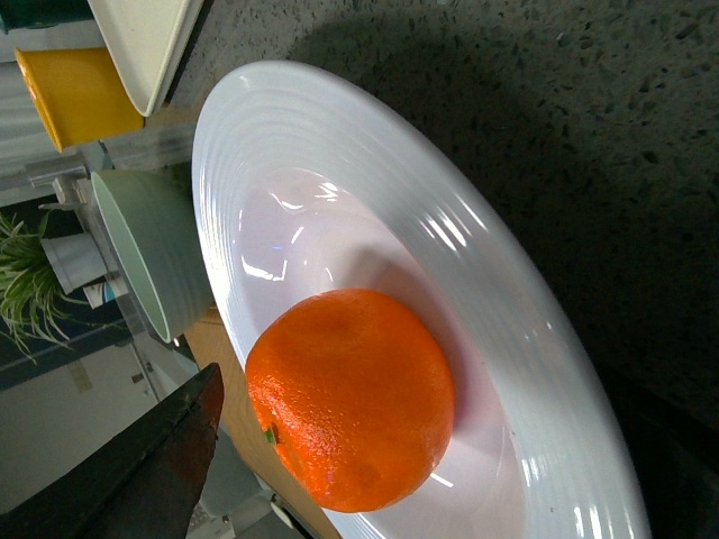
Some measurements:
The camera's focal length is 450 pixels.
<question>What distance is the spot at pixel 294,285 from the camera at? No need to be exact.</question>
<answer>I'd say 8 in.</answer>
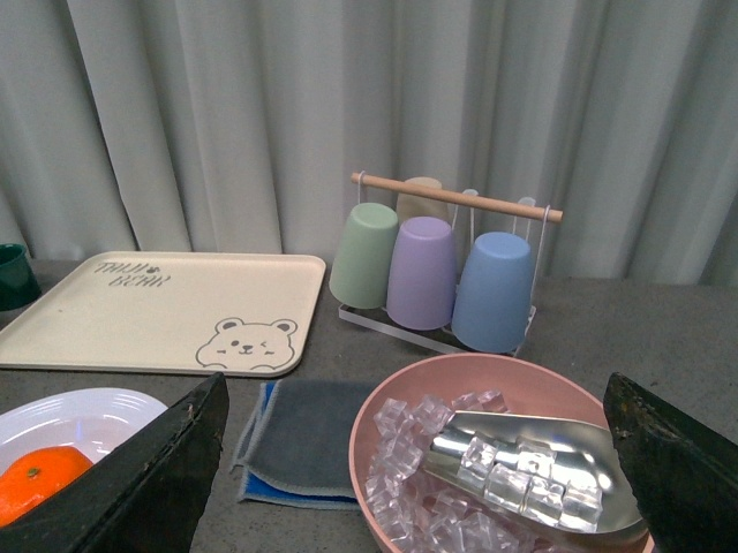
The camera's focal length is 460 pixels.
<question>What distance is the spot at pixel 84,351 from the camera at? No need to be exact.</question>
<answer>I'd say 22 in.</answer>
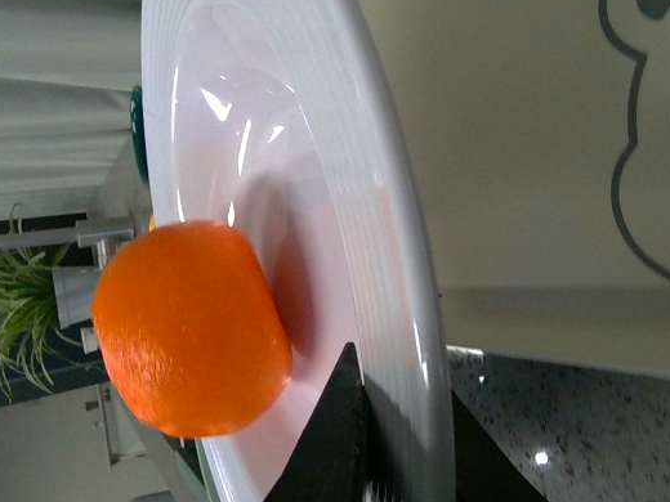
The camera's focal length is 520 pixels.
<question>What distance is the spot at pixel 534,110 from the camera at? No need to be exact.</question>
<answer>I'd say 6 in.</answer>
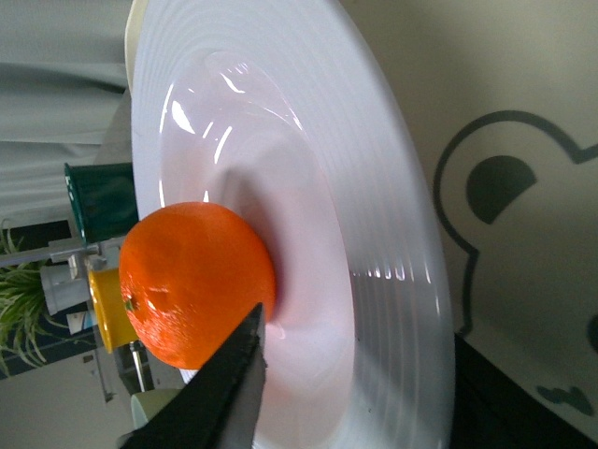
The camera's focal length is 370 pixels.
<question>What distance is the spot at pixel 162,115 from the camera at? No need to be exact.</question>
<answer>I'd say 7 in.</answer>
